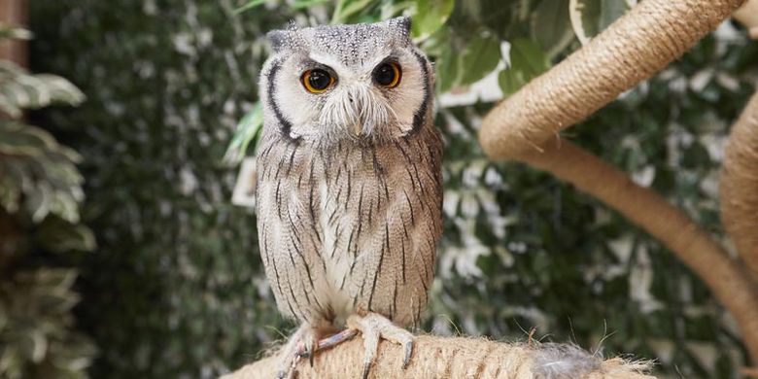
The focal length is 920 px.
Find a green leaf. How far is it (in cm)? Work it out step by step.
Pixel: (245, 134)
Endpoints: (228, 163), (260, 104)
Apparent size = sqrt((260 - 228)**2 + (163 - 104)**2) = 67 px
Real size ~ 5.0 cm
Distance = focal length * real size / apparent size = 920 * 5.0 / 67 = 68.7 cm
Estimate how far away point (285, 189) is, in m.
0.586
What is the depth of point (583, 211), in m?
0.924
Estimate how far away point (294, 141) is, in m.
0.575
